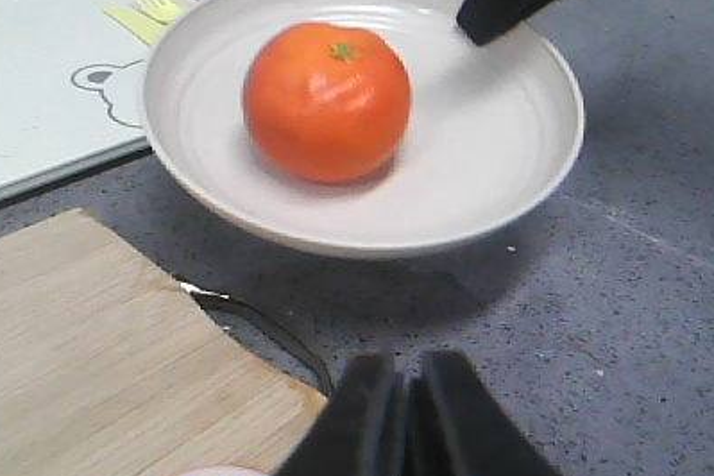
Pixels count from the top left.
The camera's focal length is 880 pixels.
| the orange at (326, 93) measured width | 7.1 centimetres |
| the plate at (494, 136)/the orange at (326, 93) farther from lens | The plate |
